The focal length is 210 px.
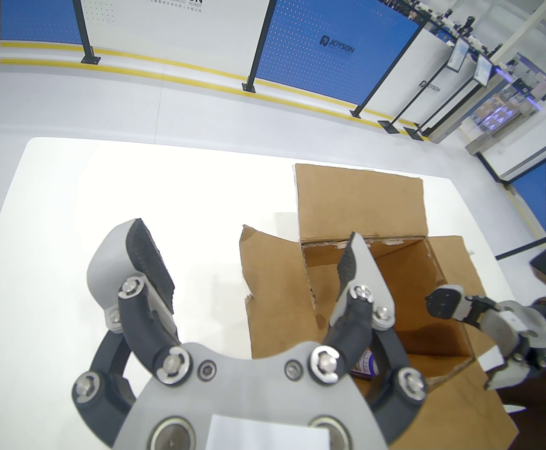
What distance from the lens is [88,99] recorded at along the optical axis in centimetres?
146.6

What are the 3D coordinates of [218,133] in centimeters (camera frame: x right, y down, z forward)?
(-33.9, -79.0, 170.7)

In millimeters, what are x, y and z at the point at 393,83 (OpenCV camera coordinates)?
(1630, -1735, 2328)

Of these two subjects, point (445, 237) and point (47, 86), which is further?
point (47, 86)

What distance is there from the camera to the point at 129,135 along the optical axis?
1.433 meters

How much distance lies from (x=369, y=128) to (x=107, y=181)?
306.7cm

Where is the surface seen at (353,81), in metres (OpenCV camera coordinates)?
(1.098, -1.675, 2.258)

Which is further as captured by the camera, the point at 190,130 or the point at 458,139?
the point at 458,139

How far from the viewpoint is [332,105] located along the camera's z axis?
8.171 ft

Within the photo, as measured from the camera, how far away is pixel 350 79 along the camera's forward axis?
7.336 feet

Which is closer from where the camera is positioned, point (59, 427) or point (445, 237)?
point (59, 427)

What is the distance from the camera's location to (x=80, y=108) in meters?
1.409

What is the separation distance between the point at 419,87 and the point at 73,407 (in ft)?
12.228

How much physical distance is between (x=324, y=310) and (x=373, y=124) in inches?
121.39

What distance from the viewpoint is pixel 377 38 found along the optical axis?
186.6cm

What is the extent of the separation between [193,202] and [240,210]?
0.107m

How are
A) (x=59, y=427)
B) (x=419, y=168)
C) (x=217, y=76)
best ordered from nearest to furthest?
1. (x=59, y=427)
2. (x=217, y=76)
3. (x=419, y=168)

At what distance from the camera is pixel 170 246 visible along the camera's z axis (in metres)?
0.398

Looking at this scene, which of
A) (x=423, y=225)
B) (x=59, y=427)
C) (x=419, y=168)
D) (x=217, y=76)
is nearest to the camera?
(x=59, y=427)

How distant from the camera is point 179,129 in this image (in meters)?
1.599

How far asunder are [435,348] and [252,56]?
2.492 m

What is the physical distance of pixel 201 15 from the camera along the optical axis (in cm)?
157.1

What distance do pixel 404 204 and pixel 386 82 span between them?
285.4 cm
